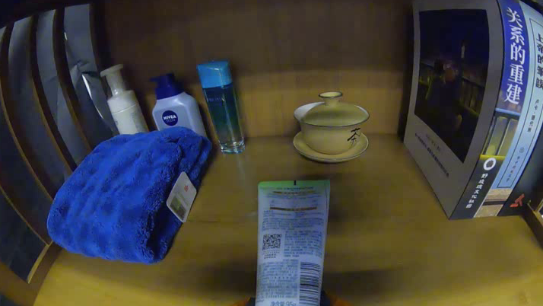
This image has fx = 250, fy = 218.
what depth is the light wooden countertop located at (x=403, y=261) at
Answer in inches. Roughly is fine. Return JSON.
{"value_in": 6}

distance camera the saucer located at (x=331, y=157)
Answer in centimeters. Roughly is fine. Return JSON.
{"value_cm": 29}

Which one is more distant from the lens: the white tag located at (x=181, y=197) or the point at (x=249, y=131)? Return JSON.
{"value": "point at (x=249, y=131)"}

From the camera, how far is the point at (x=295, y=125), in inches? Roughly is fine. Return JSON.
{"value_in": 14}

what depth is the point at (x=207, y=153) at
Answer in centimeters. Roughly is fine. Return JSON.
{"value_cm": 32}

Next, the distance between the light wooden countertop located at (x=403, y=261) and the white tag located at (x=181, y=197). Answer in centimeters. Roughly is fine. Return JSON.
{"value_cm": 21}

